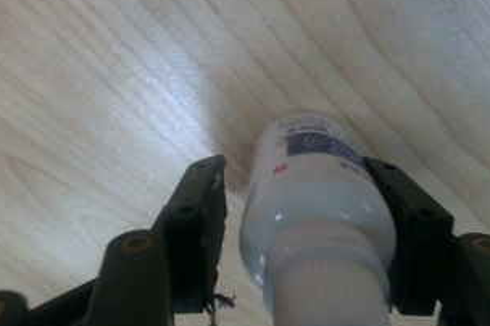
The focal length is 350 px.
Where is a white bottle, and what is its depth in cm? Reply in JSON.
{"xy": [331, 304], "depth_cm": 5.5}
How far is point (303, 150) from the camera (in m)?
0.078
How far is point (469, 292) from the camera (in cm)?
6.2
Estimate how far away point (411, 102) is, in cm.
10.4
